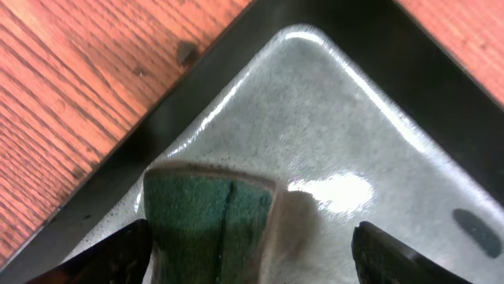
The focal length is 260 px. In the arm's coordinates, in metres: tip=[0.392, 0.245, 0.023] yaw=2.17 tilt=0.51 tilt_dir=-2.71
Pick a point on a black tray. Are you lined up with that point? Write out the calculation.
Black tray: at (370, 27)
Spot straight below the gripper: (250, 233)
Gap right in the image ~ 0.047 m
Gap up in the image ~ 0.080 m
Image right, in the arm's axes = (cos(yaw), sin(yaw)) = (cos(2.17), sin(2.17)) = (-0.564, 0.826)
Image up, in the arm's axes = (-sin(yaw), cos(yaw)) = (-0.826, -0.564)
Move = gap right * image right + gap up * image up = 0.047 * (-0.564, 0.826) + 0.080 * (-0.826, -0.564) = (-0.093, -0.006) m
New position = tip + move = (0.392, 0.245) + (-0.093, -0.006) = (0.299, 0.239) m
Length of the move = sqrt((-0.093)**2 + (-0.006)**2) = 0.093 m
Lined up (within 0.02 m)? 0.093 >= 0.02, so no
